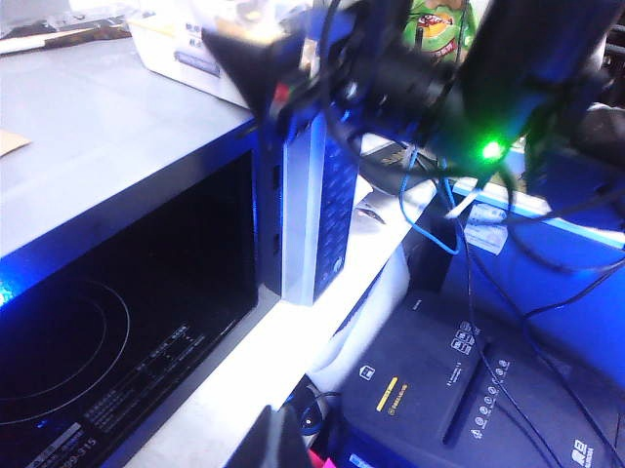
Operator: Identify the one closer to the camera: the spot at pixel 202,56 or the spot at pixel 296,83.
Robot: The spot at pixel 296,83.
Operator: Identify the one closer to the camera: the spot at pixel 39,180 or the spot at pixel 55,67.
Robot: The spot at pixel 39,180.
Operator: Identify the one closer to the camera: the spot at pixel 187,97 or the spot at pixel 605,82.
Robot: The spot at pixel 605,82.
Operator: distance camera the spot at pixel 328,140
Robot: 37.6 centimetres.
Operator: Please determine how far apart the spot at pixel 296,83 and the spot at pixel 55,67 are.
Robot: 22.7 centimetres.
Operator: The spot at pixel 605,82 from the spot at pixel 187,97, distance?
Robot: 26.9 centimetres.
